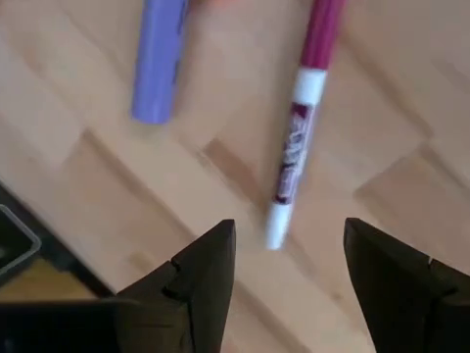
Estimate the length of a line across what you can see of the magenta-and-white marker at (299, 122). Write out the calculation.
Physical span ~ 1.1 cm
Edges: (289, 120), (313, 126)
Span in pixels = sqrt((313 - 289)**2 + (126 - 120)**2) = 25 px
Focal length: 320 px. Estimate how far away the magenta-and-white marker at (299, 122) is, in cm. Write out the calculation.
Distance from the camera = focal length * physical span / span in pixels = 320 * 1.1 / 25 = 14.1 cm
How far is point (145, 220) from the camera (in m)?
0.19
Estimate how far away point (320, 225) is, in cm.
16.0
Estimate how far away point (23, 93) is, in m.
0.18
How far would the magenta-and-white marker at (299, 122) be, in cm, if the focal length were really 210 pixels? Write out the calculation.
Distance from the camera = focal length * physical span / span in pixels = 210 * 1.1 / 25 = 9.2 cm
